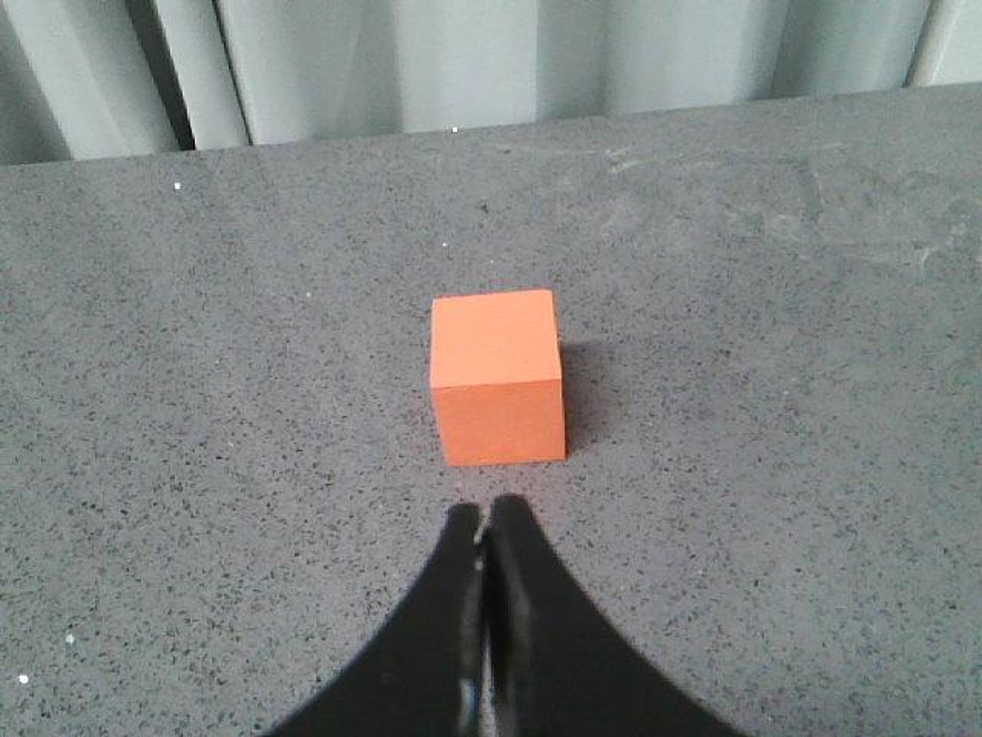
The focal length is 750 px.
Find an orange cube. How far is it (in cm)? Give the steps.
Location: (496, 372)
Endpoints: (490, 294), (501, 463)
Apparent size = sqrt((501 - 490)**2 + (463 - 294)**2) = 169 px
Real size ~ 8.3 cm
Depth = focal length * real size / apparent size = 750 * 8.3 / 169 = 36.8 cm
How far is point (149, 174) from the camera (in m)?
0.585
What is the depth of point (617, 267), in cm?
47.4
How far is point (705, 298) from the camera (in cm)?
44.9
